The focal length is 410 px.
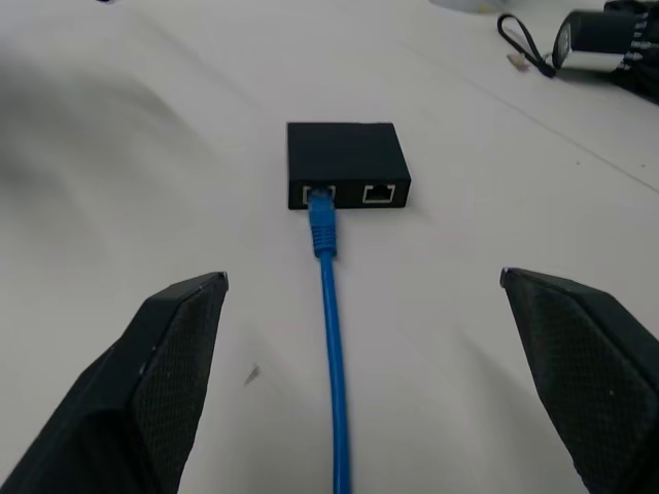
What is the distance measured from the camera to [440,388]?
0.132m

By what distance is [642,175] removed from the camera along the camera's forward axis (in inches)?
8.45

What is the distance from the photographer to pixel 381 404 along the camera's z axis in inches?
5.11

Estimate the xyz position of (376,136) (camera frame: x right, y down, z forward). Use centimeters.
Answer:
(2.5, -5.4, 19.9)

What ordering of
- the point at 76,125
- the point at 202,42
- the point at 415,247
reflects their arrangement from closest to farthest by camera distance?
1. the point at 415,247
2. the point at 76,125
3. the point at 202,42

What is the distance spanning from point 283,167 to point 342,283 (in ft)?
0.241

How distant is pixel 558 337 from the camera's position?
7.8 centimetres

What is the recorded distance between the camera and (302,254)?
16.7 centimetres

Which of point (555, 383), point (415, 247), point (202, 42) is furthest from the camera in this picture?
point (202, 42)

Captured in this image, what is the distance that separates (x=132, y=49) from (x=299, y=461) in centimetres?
27.1

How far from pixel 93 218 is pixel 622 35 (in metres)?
0.320

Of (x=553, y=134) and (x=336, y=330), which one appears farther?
(x=553, y=134)

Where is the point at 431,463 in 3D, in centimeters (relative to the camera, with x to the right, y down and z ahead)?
(3.1, 6.3, 11.8)

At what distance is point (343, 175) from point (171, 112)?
11.3 centimetres

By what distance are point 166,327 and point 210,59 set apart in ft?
0.797

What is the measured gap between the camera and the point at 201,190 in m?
0.187

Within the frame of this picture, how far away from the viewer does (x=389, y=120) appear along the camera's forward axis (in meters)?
0.231

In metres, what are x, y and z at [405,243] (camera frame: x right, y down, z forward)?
(0.034, -0.001, 0.173)

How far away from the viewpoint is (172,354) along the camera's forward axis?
68 millimetres

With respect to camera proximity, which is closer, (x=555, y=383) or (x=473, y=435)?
(x=555, y=383)

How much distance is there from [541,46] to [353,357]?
0.961 ft

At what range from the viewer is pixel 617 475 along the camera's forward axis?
6.2 centimetres

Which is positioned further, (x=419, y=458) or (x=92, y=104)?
(x=92, y=104)
